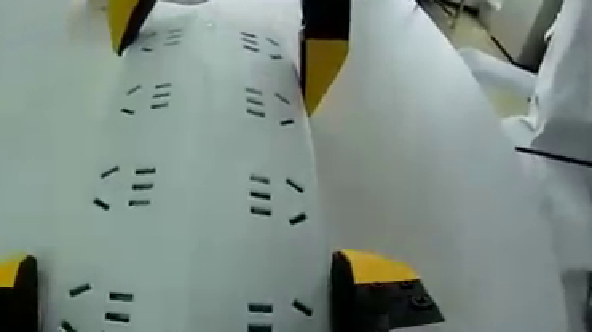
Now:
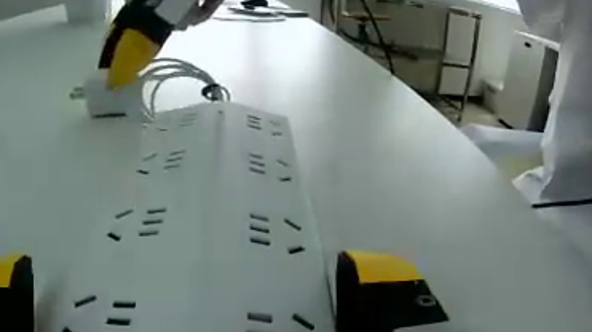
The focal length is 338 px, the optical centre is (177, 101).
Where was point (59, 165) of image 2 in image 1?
[42, 85]
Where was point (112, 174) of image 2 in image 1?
[98, 94]
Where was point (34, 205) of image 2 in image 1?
[19, 138]
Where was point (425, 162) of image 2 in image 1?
[426, 97]
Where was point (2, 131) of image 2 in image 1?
out of view
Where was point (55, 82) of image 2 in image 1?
out of view
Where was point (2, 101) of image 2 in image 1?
out of view
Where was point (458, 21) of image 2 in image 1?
out of view
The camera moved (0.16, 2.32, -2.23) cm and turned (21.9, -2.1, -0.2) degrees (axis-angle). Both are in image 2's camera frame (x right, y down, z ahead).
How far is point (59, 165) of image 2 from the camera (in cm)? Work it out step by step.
In image 1: (42, 85)
Lens distortion: too large to triangulate
Estimated depth ≈ 21.8 cm
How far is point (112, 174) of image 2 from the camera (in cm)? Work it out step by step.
In image 1: (98, 94)
Lens distortion: small
Without the rotation = (98, 94) rotated by (-21.9, 2.1, 0.2) degrees = (106, 228)
Shift in y = 228 - 174 = 54 px
Pixels from centre = 228 - 101 = 127 px
Depth = (focal length × move down - pixels from centre × move ahead) / shift = (338 × 2.32 - 127 × (-2.23)) / 54 = (784.16 - (-283.21)) / 54 = 1067.37 / 54 = 19.8 cm
